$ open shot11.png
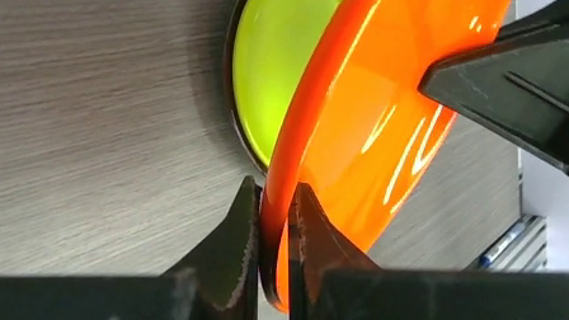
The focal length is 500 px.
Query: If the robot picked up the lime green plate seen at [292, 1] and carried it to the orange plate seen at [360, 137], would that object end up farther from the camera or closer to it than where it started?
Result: closer
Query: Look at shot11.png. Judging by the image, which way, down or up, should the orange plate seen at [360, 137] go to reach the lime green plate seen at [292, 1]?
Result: up
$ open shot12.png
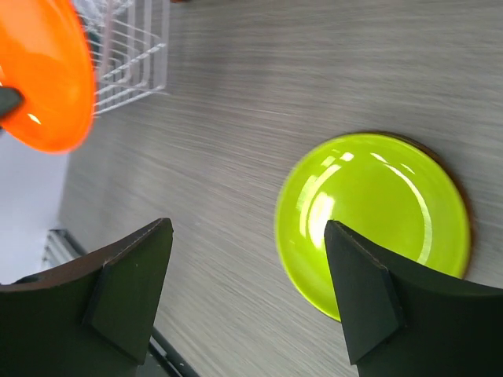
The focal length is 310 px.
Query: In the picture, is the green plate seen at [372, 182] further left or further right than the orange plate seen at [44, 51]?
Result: right
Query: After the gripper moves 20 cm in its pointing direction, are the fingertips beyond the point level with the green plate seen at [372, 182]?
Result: yep
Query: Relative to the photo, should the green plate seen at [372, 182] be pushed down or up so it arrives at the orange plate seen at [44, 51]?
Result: up
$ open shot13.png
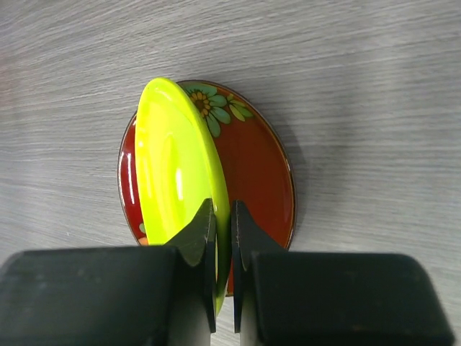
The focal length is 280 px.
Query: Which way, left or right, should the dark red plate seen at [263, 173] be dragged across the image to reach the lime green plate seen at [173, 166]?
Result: left
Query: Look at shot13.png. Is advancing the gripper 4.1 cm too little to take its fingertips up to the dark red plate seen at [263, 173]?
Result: nope
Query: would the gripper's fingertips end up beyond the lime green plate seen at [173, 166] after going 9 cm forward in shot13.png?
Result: yep
